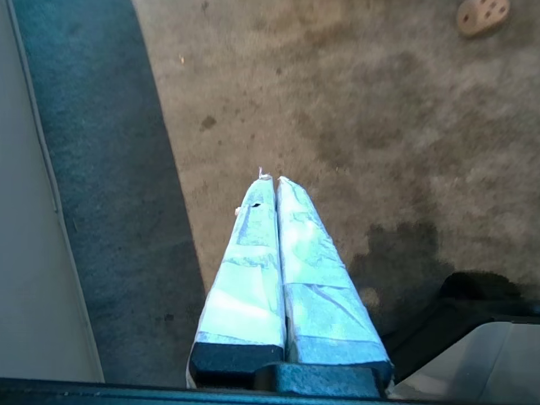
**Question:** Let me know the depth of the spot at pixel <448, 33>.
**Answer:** 61.4 cm

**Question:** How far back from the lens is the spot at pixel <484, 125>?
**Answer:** 62.1 cm

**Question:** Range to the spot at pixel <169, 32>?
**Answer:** 59.0 cm

